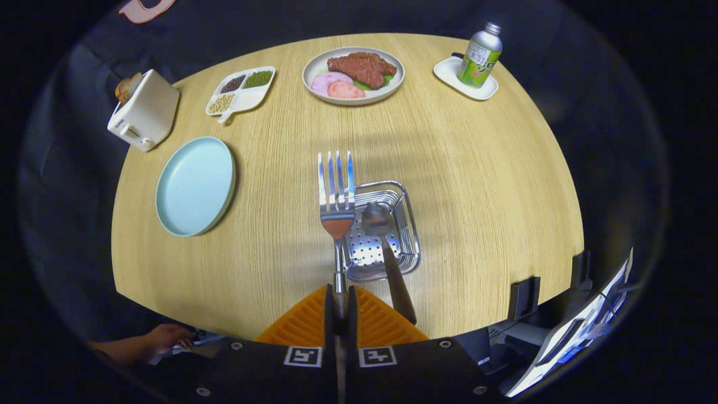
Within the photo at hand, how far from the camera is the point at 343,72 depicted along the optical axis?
0.37m

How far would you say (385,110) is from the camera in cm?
36.3

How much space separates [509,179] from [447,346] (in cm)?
35.5

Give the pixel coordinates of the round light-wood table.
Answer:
(479, 169)

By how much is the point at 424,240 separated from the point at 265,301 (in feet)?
0.86

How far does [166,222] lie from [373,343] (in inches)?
16.60

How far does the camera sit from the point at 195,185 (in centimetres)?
33.3

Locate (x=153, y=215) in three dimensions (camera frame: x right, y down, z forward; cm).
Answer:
(-44.1, 3.7, 32.5)

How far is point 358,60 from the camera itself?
14.32 inches

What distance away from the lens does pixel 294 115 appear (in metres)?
0.37

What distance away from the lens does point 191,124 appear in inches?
15.37

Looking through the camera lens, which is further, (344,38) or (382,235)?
(344,38)

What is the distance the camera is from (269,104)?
15.14 inches

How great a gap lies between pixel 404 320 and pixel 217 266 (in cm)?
33.6

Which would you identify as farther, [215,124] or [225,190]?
[215,124]

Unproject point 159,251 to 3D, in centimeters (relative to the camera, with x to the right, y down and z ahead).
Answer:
(-40.4, 12.1, 30.6)

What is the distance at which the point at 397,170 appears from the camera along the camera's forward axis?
0.33 meters
